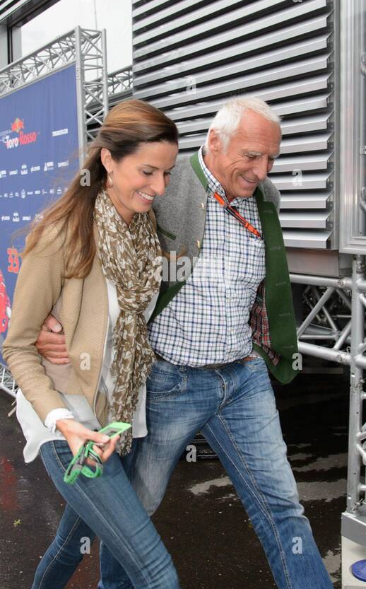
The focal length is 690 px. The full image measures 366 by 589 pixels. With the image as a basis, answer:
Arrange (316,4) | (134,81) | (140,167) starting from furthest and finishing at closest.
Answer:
1. (134,81)
2. (316,4)
3. (140,167)

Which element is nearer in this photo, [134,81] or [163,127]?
[163,127]

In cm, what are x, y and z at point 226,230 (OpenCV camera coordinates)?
(16, -24, 257)

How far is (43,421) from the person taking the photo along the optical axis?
6.85 ft

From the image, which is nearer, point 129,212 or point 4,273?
point 129,212

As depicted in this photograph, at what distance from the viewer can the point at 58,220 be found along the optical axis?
2.16m

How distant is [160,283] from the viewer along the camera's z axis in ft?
7.67

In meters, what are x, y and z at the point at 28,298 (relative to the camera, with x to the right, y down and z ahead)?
(-0.47, 0.01, 2.11)

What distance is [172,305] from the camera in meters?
2.50

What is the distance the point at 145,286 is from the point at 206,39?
3369 mm

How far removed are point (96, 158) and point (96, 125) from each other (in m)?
4.38

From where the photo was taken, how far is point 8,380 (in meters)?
7.22

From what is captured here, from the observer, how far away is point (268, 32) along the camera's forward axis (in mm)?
4417

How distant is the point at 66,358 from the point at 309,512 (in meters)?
2.74

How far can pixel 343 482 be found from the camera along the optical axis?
4.83 metres

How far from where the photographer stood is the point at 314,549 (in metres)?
2.48

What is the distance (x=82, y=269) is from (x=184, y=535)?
2467 millimetres

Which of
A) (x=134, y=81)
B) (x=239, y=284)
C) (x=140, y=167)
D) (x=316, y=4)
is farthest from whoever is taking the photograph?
(x=134, y=81)

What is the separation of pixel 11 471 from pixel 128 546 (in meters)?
3.38

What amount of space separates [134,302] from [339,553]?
234 cm

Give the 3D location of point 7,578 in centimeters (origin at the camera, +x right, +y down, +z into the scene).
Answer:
(-92, 148, 361)

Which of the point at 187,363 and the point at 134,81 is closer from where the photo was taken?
the point at 187,363

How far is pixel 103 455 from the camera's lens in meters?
1.95
